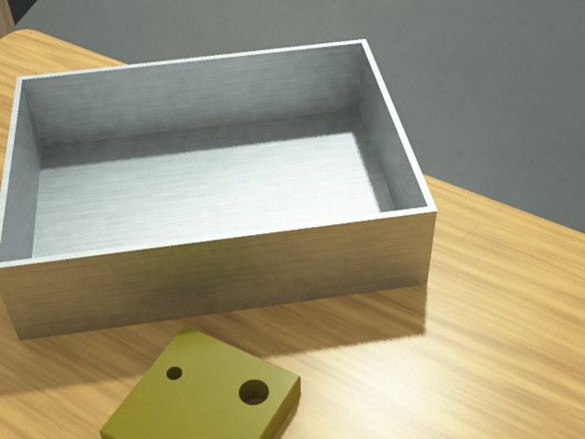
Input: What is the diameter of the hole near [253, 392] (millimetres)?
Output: 13
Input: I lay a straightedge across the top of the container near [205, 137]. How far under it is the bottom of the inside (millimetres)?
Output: 46
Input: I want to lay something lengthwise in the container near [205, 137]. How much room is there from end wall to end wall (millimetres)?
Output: 186
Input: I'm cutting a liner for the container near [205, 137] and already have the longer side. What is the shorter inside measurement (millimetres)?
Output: 136
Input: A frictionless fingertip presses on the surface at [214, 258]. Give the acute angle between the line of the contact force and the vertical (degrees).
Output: 90
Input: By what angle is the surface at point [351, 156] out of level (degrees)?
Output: 0
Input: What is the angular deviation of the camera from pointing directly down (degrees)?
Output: 46
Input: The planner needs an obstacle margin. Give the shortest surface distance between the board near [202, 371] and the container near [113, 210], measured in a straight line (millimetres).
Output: 15
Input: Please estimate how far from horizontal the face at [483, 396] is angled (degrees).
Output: 0
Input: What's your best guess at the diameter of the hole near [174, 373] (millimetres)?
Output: 7
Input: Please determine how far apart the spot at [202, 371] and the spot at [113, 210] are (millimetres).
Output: 125
